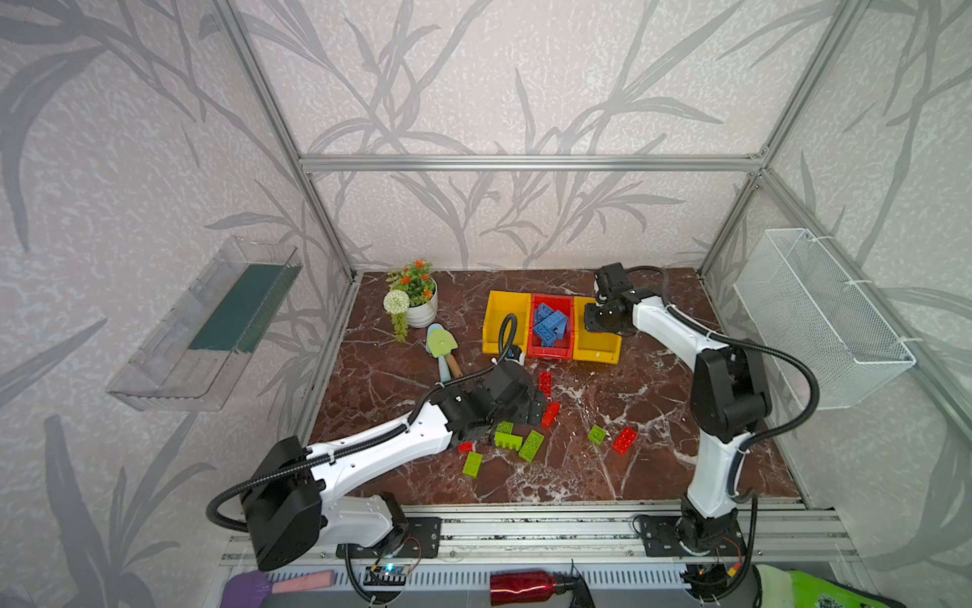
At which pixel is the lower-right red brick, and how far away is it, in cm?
(624, 441), 86.0 cm
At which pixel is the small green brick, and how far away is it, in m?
(597, 434), 0.873 m
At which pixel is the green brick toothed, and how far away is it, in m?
(510, 442), 0.855 m
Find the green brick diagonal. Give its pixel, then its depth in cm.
(531, 446), 85.0 cm
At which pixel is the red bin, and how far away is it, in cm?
(563, 350), 99.7 cm
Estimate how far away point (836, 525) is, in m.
0.77
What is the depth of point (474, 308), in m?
1.14
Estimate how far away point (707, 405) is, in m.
0.53
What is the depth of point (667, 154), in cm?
96.4
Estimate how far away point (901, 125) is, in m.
0.65
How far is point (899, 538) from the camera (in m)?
0.65
